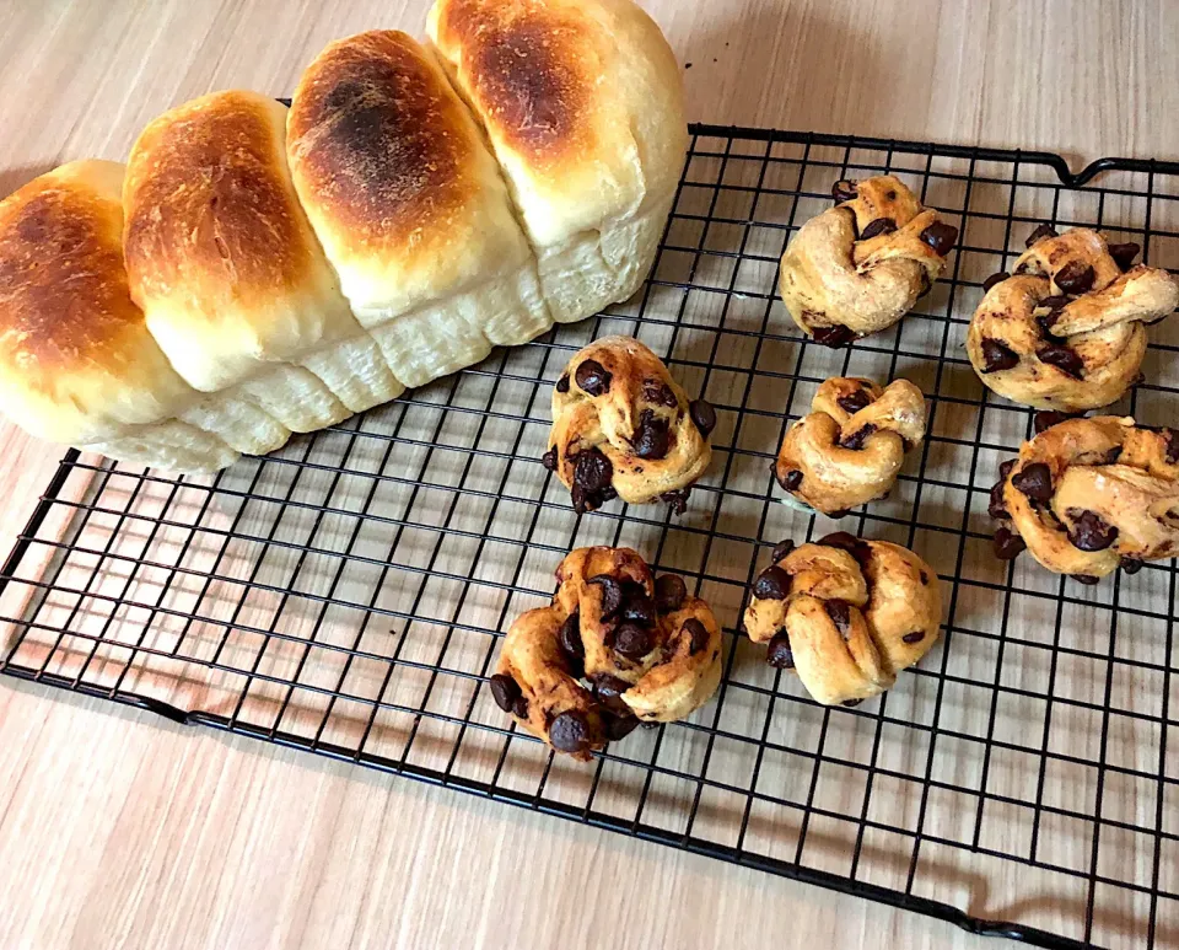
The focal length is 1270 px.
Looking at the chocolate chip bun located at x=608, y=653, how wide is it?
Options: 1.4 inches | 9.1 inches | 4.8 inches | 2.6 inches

2.6 inches

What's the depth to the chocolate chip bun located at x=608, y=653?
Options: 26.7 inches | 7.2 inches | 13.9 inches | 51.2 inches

13.9 inches

